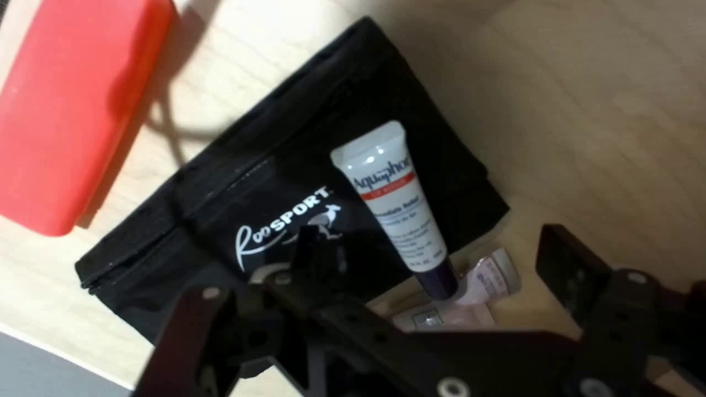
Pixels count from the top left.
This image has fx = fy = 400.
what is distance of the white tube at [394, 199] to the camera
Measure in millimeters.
About 151 mm.
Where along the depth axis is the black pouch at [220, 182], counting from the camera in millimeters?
About 160 mm.
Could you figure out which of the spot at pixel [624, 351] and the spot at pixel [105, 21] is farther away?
The spot at pixel [105, 21].
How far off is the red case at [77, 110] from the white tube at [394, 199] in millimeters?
About 120 mm.
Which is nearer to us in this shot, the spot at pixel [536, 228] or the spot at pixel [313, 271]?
The spot at pixel [313, 271].
